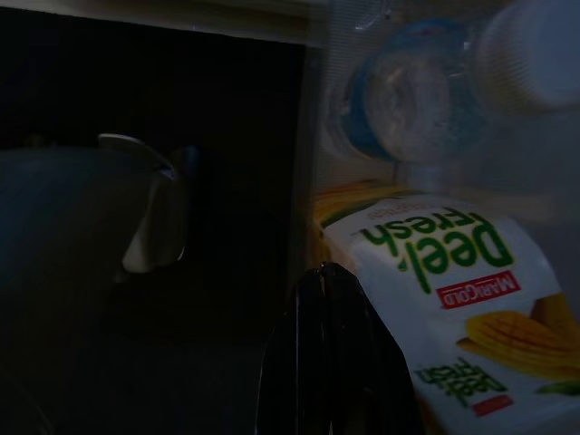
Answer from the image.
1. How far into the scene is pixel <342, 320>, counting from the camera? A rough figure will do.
~7 cm
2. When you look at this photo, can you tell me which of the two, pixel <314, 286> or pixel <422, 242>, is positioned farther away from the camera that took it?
pixel <422, 242>
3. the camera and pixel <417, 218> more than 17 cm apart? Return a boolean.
false
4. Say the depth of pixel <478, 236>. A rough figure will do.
~12 cm
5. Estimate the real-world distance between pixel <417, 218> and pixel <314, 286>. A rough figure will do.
~5 cm
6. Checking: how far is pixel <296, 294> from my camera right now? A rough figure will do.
~9 cm
